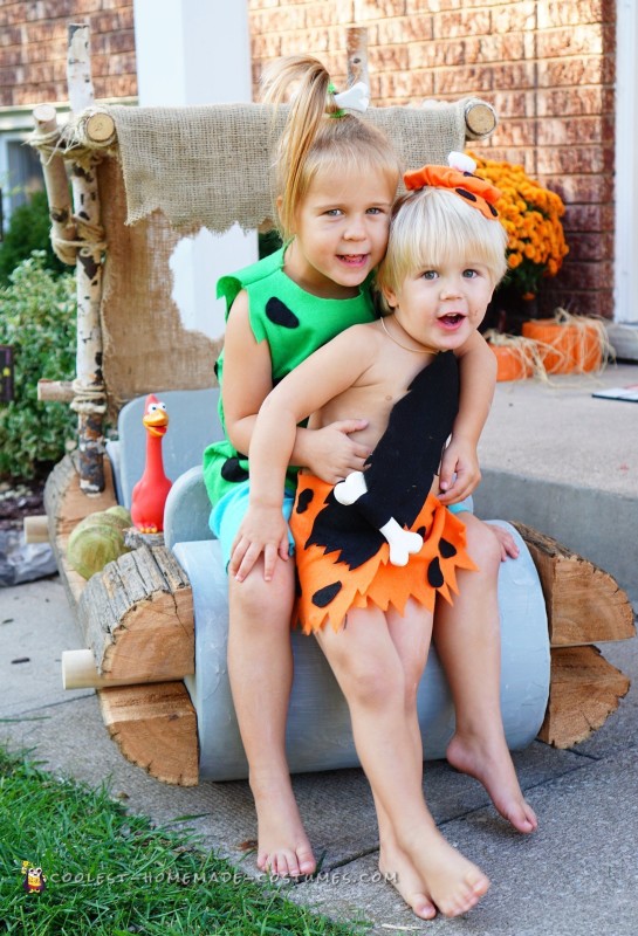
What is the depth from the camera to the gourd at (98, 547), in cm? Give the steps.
Edge pixels: (67, 563), (130, 516)
Real size across the view ≈ 22.6 cm
Apparent size = √((130 − 67)² + (563 − 516)²) = 79 px
Focal length ≈ 1170 px
Depth = focal length × real size ÷ apparent size = 1170 × 22.6 ÷ 79 = 334.7 cm
